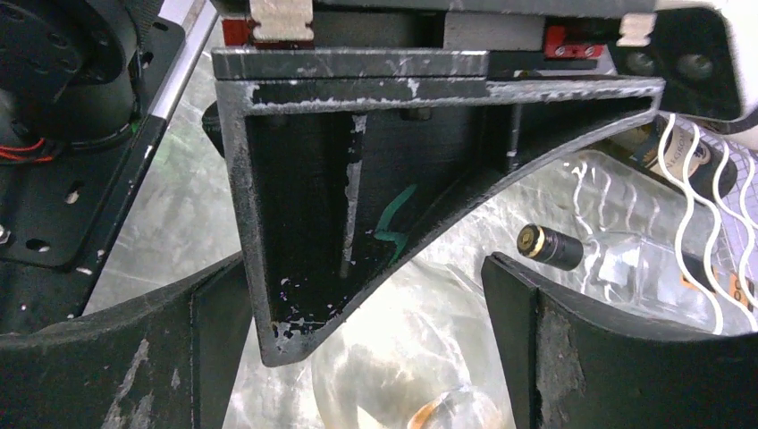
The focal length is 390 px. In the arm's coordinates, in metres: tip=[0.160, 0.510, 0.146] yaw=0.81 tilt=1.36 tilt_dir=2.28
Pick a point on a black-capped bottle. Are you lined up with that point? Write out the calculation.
Black-capped bottle: at (630, 276)
Where the gripper would land if lowered straight down: (371, 261)
Gap right in the picture ≈ 0.287 m
Gap up in the picture ≈ 0.057 m (measured parallel to the ground, though from here the point appears below the landing spot)
Picture right, in the arm's axes = (cos(yaw), sin(yaw)) = (cos(0.81), sin(0.81)) = (0.689, 0.724)
Picture up, in the arm's axes = (-sin(yaw), cos(yaw)) = (-0.724, 0.689)
Move = gap right * picture right + gap up * picture up = 0.287 * (0.689, 0.724) + 0.057 * (-0.724, 0.689) = (0.156, 0.247) m
Target = tip + move = (0.160, 0.510) + (0.156, 0.247) = (0.316, 0.757) m
Distance to move = sqrt(0.156^2 + 0.247^2) = 0.292 m
Lined up (within 0.02 m)? 0.292 >= 0.02, so no
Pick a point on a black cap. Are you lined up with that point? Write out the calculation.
Black cap: at (551, 248)
Where the gripper would land if lowered straight down: (371, 261)
Gap right in the picture ≈ 0.185 m
Gap up in the picture ≈ 0.064 m
Picture right, in the arm's axes = (cos(yaw), sin(yaw)) = (cos(0.81), sin(0.81)) = (0.689, 0.724)
Picture up, in the arm's axes = (-sin(yaw), cos(yaw)) = (-0.724, 0.689)
Move = gap right * picture right + gap up * picture up = 0.185 * (0.689, 0.724) + 0.064 * (-0.724, 0.689) = (0.081, 0.178) m
Target = tip + move = (0.160, 0.510) + (0.081, 0.178) = (0.241, 0.688) m
Distance to move = sqrt(0.081^2 + 0.178^2) = 0.196 m
Lined up (within 0.02 m)? 0.196 >= 0.02, so no
